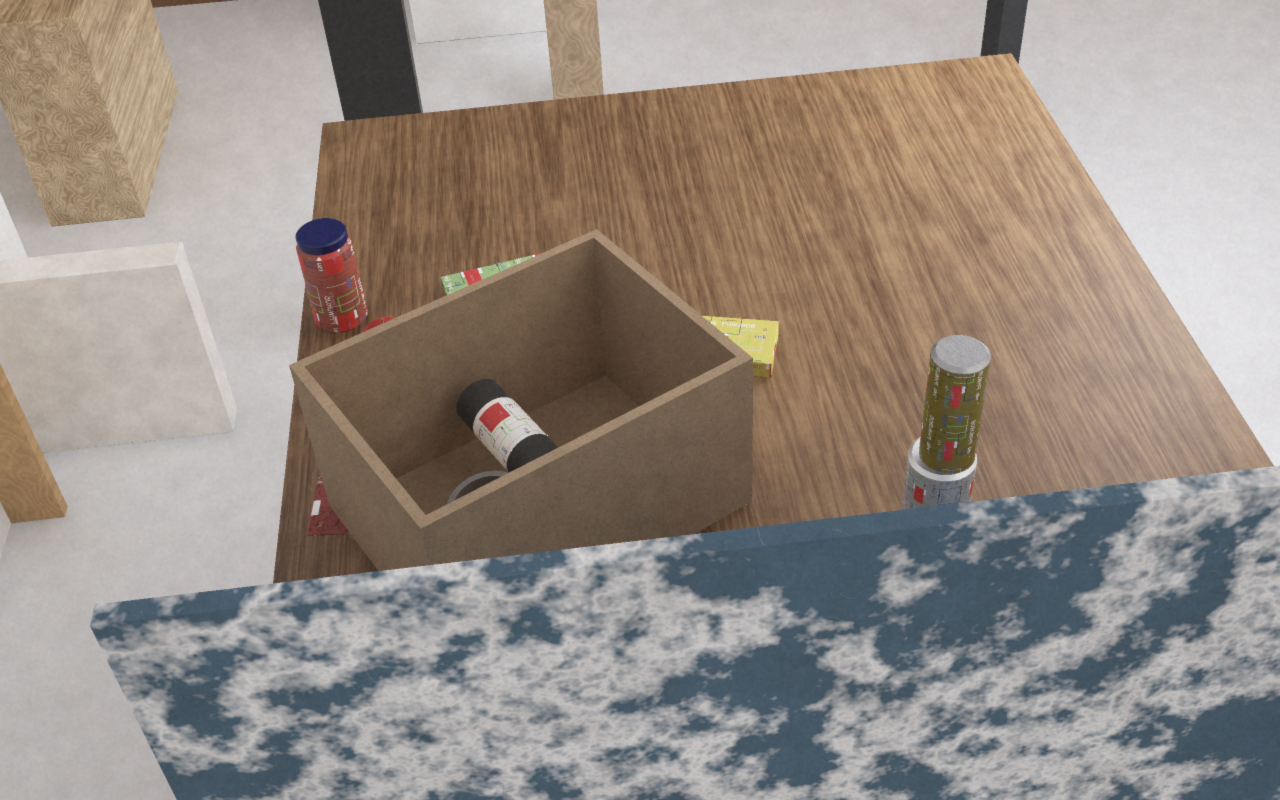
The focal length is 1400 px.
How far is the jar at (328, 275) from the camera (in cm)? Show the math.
True size ≈ 7.0 cm
Endpoints: (305, 281), (357, 268)
Size in pixels = √((357 - 305)² + (281 - 268)²) = 54 px
Distance from the camera = focal length · true size / size in pixels = 1400 · 7.0 / 54 = 181.5 cm
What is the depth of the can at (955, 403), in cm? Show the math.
True size ≈ 5.2 cm
Endpoints: (925, 399), (982, 408)
Size in pixels = √((982 - 925)² + (408 - 399)²) = 58 px
Distance from the camera = focal length · true size / size in pixels = 1400 · 5.2 / 58 = 125.5 cm
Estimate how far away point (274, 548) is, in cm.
285.0
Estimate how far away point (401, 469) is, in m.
1.678
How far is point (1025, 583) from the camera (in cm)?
110.8
